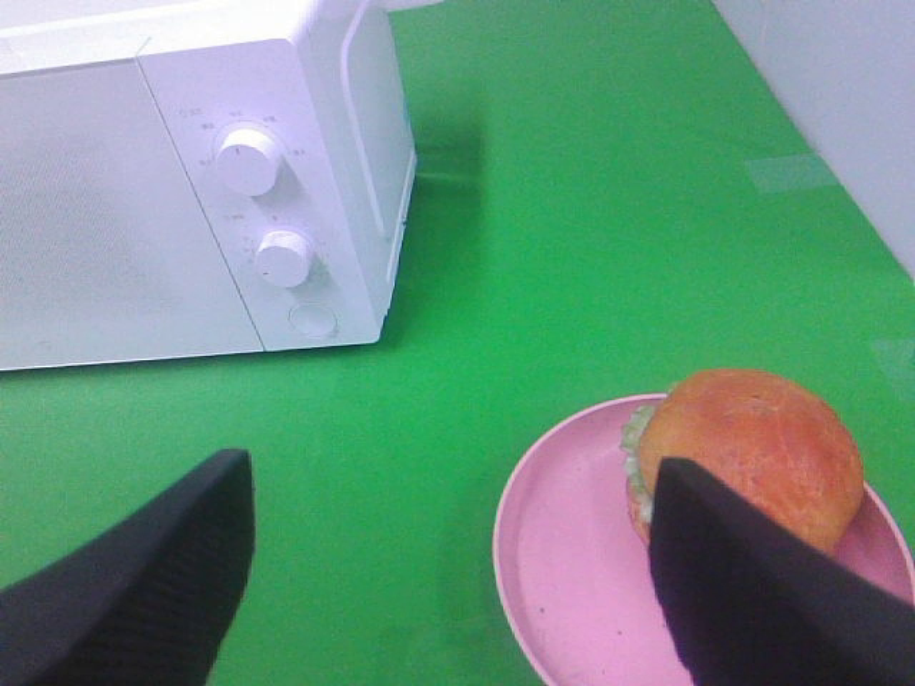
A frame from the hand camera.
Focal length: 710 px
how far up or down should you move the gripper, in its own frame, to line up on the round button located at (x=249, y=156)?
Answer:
0.4 inches up
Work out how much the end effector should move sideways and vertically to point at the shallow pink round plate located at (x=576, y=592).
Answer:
2.8 inches to the right, 8.3 inches down
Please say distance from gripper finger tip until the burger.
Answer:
about 9.9 inches
